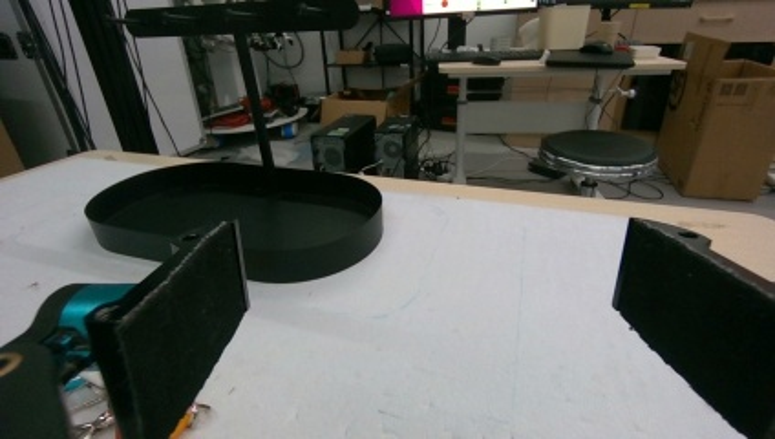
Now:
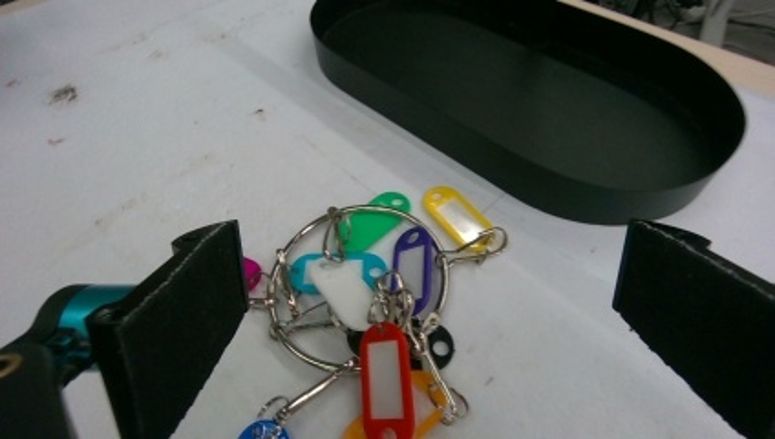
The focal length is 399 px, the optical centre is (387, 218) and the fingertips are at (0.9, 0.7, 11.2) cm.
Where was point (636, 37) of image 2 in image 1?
[330, 176]
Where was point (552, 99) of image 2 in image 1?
[286, 222]
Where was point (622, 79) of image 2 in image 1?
[332, 202]
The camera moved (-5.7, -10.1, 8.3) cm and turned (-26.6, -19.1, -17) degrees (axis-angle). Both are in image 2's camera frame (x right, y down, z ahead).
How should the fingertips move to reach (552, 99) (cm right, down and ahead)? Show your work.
Match in image 1: (286, 222)
Lens distortion: small
Without the rotation = (286, 222) rotated by (26.6, 19.1, 17) degrees = (451, 14)
Shift in x = 451 - 552 = -101 px
Pixels from centre = 451 - 387 = 64 px
Depth = (focal length * move right - pixels from centre * move ahead) / shift = (399 * (-5.7) - 64 * 8.3) / (-101) = (-2274.3 - 531.2) / (-101) = -2805.5 / (-101) = 27.8 cm
Right of the camera ≈ 11.6 cm
Down from the camera ≈ -8.3 cm
Offset = (right, down, depth) - fingertips = (11.6, -8.3, 27.8) - (0.9, 0.7, 11.2) = (10.7, -9.0, 16.6) cm
Between the fingers? no
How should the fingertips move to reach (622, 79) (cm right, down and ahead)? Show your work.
Match in image 1: (332, 202)
Lens distortion: small
Without the rotation = (332, 202) rotated by (26.6, 19.1, 17) degrees = (508, 0)
Shift in x = 508 - 622 = -114 px
Pixels from centre = 508 - 387 = 121 px
Depth = (focal length * move right - pixels from centre * move ahead) / shift = (399 * (-5.7) - 121 * 8.3) / (-114) = (-2274.3 - 1004.3) / (-114) = -3278.6 / (-114) = 28.8 cm
Right of the camera ≈ 17.2 cm
Down from the camera ≈ -10.1 cm
Offset = (right, down, depth) - fingertips = (17.2, -10.1, 28.8) - (0.9, 0.7, 11.2) = (16.3, -10.8, 17.6) cm
Between the fingers? no
